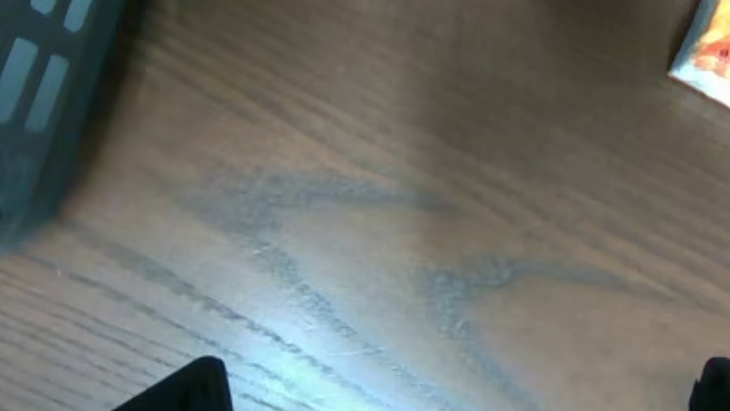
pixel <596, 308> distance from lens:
25.7 centimeters
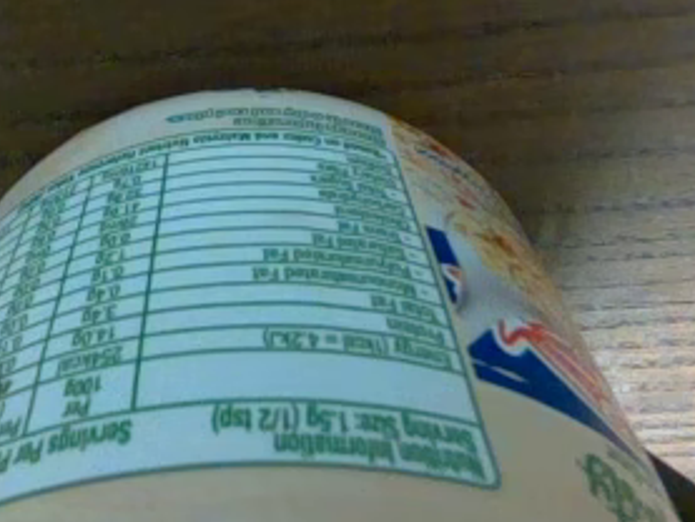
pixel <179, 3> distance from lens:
7.8 centimeters
